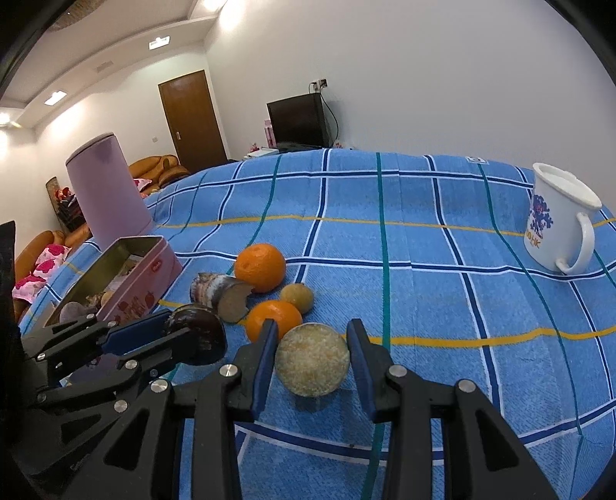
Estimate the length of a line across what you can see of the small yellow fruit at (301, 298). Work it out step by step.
Actual size ≈ 2.5 cm
Edges: (284, 287), (312, 305)
Apparent size = √((312 − 284)² + (305 − 287)²) = 33 px
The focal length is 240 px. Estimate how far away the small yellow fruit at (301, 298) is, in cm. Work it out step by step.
Distance = focal length × actual size / apparent size = 240 × 2.5 / 33 = 18.2 cm
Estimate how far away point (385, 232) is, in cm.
25.2
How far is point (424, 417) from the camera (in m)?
0.05
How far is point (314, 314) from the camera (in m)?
0.18
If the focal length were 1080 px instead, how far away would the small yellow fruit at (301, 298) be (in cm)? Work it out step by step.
Distance = focal length × actual size / apparent size = 1080 × 2.5 / 33 = 81.8 cm
